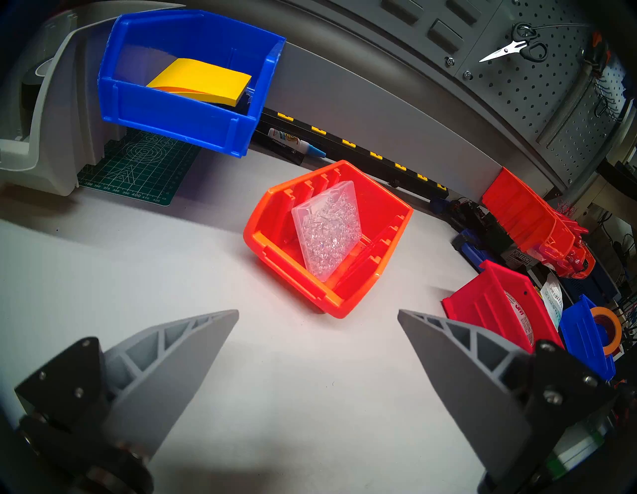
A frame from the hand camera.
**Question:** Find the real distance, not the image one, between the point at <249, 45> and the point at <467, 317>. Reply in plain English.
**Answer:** roughly 0.396 m

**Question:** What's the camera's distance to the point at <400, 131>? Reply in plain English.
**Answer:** Maybe 0.333 m.

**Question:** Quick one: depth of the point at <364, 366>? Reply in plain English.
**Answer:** About 0.197 m from the camera.

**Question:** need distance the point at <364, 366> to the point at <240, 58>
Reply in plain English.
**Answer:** About 0.344 m.

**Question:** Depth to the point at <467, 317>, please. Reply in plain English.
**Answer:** Approximately 0.264 m.

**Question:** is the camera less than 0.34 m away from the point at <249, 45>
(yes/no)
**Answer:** yes

